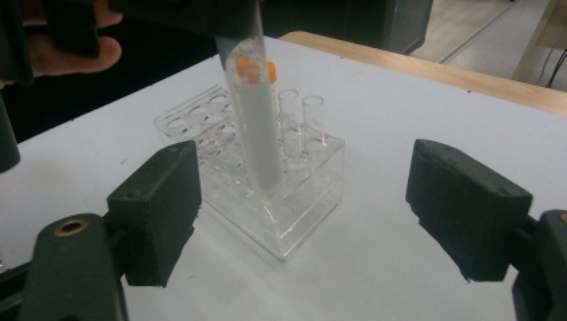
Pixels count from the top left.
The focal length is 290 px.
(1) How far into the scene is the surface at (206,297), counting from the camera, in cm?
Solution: 21.4 centimetres
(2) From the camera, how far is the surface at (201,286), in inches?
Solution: 8.7 inches
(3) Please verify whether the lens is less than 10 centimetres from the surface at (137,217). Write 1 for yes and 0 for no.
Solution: 1
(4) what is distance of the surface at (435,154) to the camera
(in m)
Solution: 0.088 metres
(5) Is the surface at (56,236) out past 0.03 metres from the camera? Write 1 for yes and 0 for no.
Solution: 1
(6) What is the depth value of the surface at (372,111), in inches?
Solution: 14.4 inches
